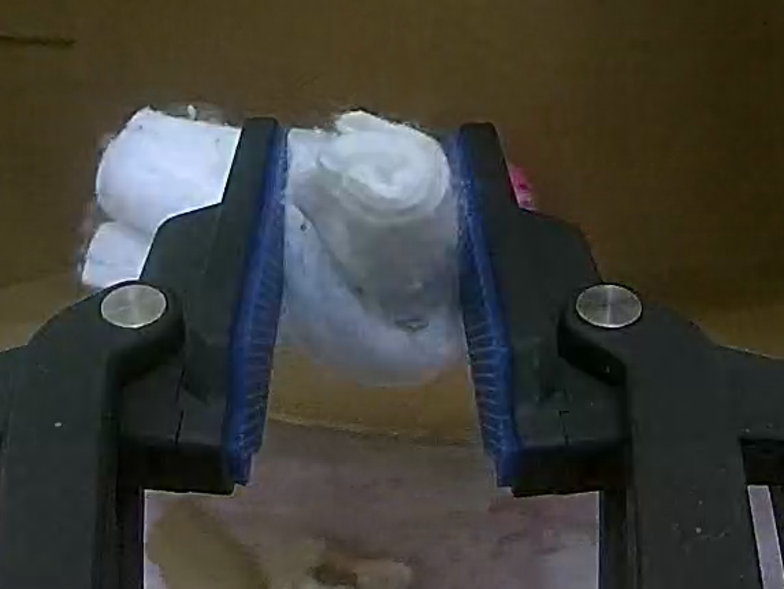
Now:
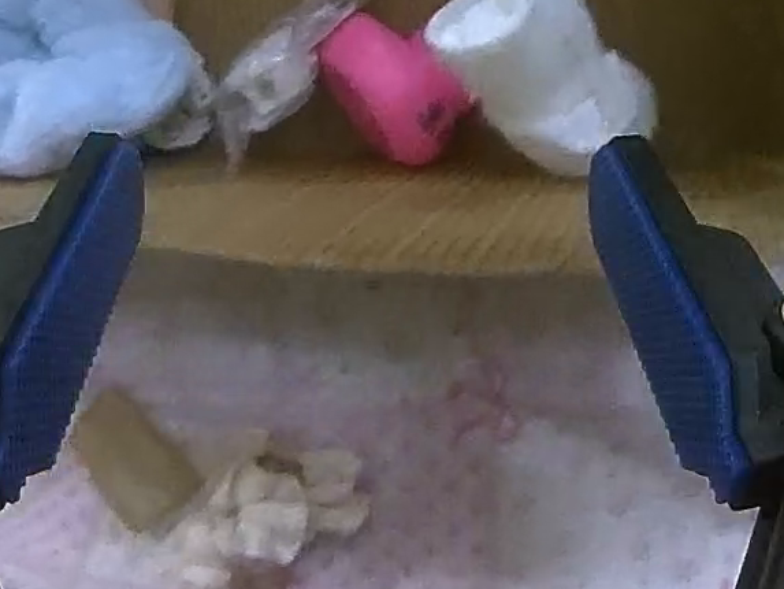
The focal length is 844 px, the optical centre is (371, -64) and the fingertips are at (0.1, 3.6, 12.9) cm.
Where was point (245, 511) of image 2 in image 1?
out of view
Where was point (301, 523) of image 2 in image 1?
out of view
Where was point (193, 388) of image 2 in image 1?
[261, 501]
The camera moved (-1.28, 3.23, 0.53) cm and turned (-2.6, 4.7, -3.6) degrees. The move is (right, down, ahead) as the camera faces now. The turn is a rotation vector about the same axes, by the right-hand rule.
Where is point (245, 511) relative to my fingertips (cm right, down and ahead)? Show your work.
In image 1: out of view, so can't triangulate
Depth by eye ≈ 17.8 cm
Right of the camera ≈ -3.2 cm
Down from the camera ≈ 14.7 cm
Offset = (right, down, depth) − fingertips = (-3.2, 14.7, 17.8) − (0.1, 3.6, 12.9) = (-3.3, 11.1, 4.9) cm
Between the fingers? no
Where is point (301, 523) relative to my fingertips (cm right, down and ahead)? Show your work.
In image 1: out of view, so can't triangulate
Depth by eye ≈ 17.8 cm
Right of the camera ≈ -1.8 cm
Down from the camera ≈ 15.1 cm
Offset = (right, down, depth) − fingertips = (-1.8, 15.1, 17.8) − (0.1, 3.6, 12.9) = (-1.9, 11.5, 4.9) cm
Between the fingers? no
